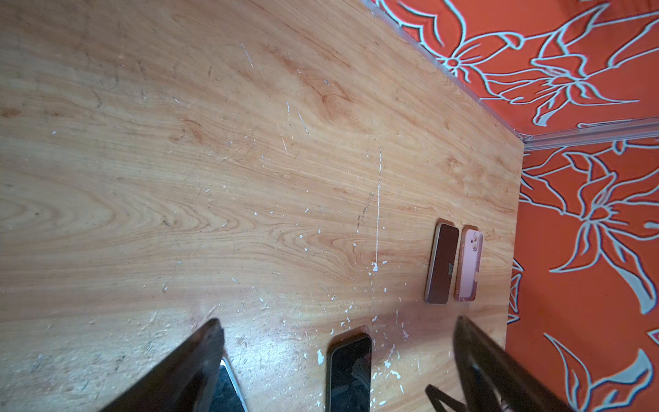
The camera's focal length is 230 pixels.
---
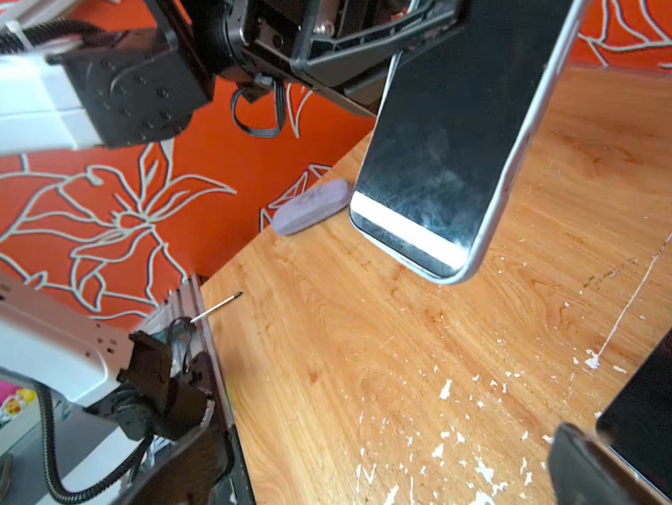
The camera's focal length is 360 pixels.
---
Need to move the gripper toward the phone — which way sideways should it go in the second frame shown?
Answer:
right
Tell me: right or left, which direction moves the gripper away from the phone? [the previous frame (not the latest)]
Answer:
left
